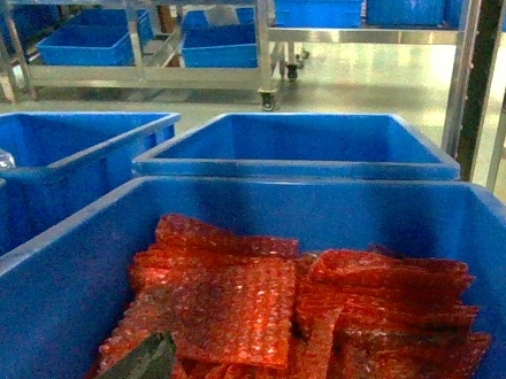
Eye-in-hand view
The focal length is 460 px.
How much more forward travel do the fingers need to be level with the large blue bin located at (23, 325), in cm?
Roughly 13.8 centimetres

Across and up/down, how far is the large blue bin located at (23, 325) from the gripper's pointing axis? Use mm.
Left 188 millimetres, down 116 millimetres

